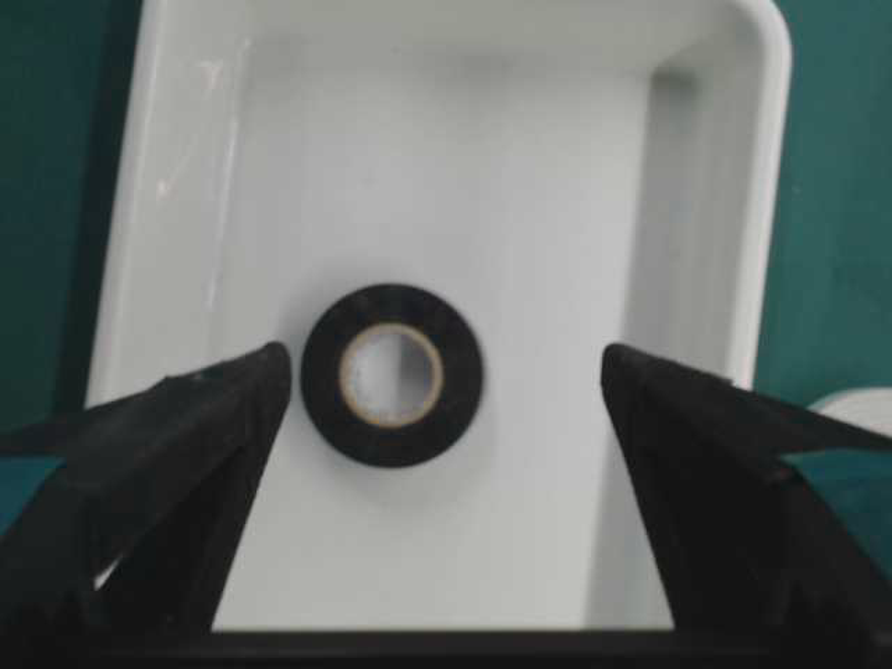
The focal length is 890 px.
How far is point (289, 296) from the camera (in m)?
0.34
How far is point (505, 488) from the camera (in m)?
0.33
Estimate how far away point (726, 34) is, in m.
0.30
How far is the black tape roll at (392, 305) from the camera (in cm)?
31.5
